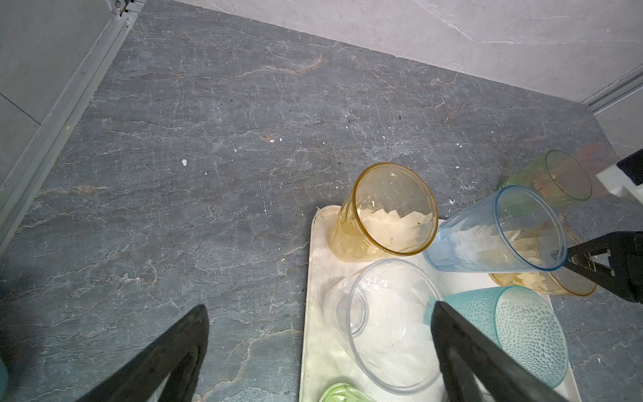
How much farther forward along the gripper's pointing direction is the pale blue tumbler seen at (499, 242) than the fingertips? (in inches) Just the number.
4.5
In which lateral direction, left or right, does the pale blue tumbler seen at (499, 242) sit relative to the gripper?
right
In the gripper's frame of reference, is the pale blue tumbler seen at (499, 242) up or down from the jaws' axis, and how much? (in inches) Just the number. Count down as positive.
2.1
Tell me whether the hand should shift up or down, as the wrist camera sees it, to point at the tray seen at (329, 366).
down
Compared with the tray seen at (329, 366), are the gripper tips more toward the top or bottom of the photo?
top
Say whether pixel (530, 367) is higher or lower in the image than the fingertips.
lower
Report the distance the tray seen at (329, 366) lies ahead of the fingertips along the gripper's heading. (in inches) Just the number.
3.5
